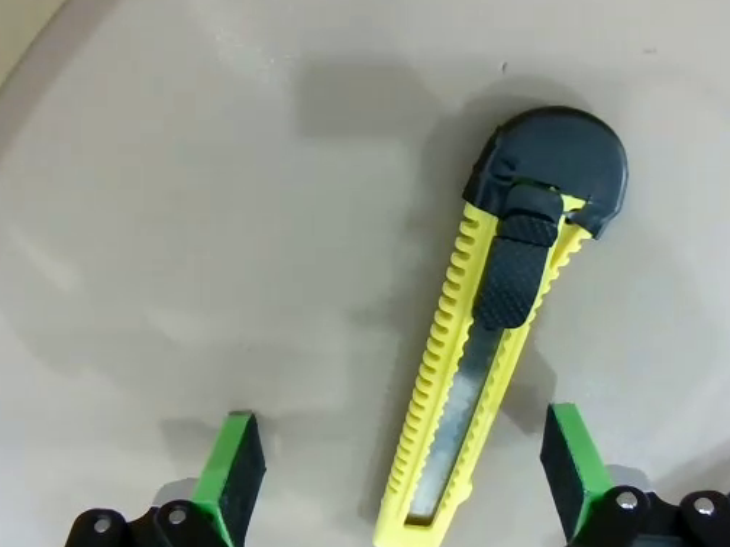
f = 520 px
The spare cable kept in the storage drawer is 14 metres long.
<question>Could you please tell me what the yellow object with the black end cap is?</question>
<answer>A utility knife</answer>
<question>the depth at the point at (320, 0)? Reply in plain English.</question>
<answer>Depth: 10.7 cm.</answer>
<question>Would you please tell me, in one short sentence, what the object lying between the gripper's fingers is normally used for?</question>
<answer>It is normally used for cutting things such as cardboard, paper or tape.</answer>
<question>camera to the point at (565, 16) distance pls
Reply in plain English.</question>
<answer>Roughly 10.8 cm.</answer>
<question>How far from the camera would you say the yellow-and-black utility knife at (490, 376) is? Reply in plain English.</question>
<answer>I'd estimate 13.5 cm.</answer>
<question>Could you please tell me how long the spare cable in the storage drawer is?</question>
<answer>14 metres</answer>
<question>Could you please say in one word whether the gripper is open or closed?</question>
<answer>Open</answer>
